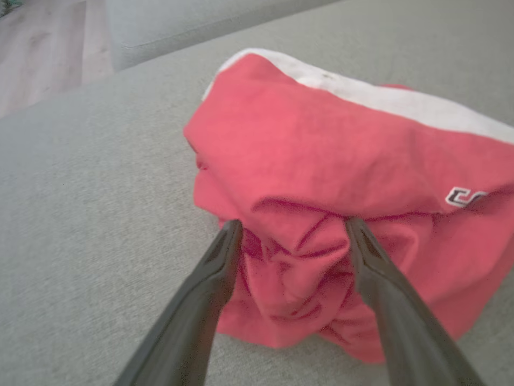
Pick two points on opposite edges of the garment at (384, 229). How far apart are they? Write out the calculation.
Actual span ≈ 16.9 cm
Edges: (195, 178), (513, 264)
Span in pixels = √((513 − 195)² + (264 − 178)²) = 329 px
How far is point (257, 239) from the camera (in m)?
0.11
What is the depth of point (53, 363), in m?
0.14
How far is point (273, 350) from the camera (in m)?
0.14
